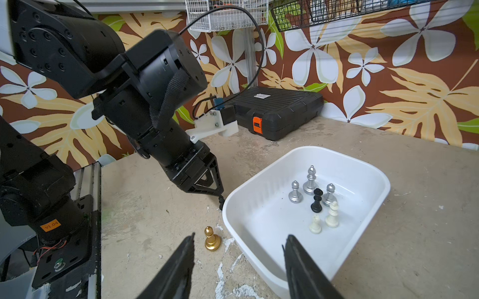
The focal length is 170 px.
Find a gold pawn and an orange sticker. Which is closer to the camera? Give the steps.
Gold pawn: at (211, 239), depth ≈ 26.9 cm
Orange sticker: at (50, 224), depth ≈ 29.9 cm
Depths: 26.9 < 29.9
Answer: gold pawn
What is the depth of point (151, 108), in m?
0.20
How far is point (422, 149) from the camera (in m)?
0.40
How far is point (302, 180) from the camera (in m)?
0.36
